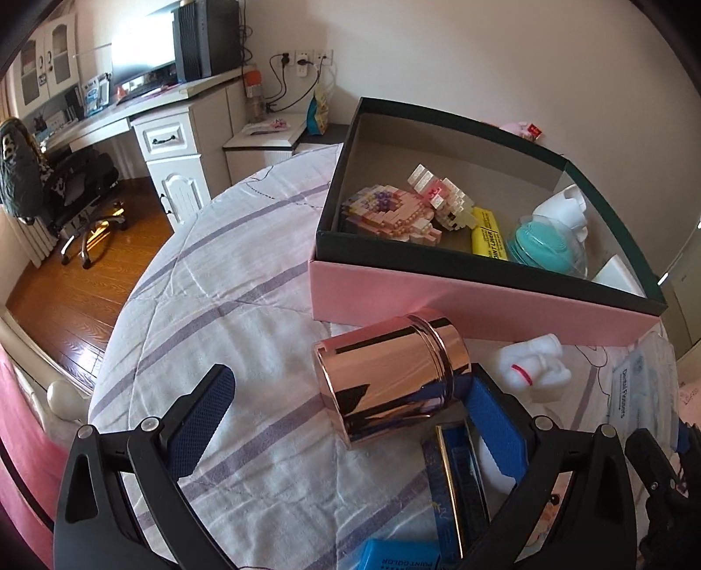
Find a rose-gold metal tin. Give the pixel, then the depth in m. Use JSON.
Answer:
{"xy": [390, 390], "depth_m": 0.082}

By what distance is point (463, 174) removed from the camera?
0.809 feet

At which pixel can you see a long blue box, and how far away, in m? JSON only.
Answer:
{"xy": [460, 482], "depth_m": 0.075}

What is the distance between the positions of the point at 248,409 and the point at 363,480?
5.9cm

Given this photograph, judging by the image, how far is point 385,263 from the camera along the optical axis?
102 mm

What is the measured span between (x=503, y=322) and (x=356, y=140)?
19.6 cm

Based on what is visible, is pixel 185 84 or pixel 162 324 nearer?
pixel 162 324

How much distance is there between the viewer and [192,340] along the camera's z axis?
122 mm

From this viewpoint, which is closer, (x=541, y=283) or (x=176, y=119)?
(x=541, y=283)

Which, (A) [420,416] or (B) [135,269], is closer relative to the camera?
(A) [420,416]

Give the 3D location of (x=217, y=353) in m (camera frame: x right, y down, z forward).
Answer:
(-0.062, 0.032, 0.120)

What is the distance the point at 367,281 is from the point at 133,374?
0.430 ft

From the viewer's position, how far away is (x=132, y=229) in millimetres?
1205

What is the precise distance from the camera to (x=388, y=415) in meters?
0.083

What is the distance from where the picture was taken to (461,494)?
72 millimetres

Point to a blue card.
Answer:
(403, 557)

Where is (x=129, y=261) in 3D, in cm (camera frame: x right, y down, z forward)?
(-111.3, -13.7, 106.0)

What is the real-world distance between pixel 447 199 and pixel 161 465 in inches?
7.62

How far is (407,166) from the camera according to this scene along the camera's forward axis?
239mm

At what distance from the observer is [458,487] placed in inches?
2.91
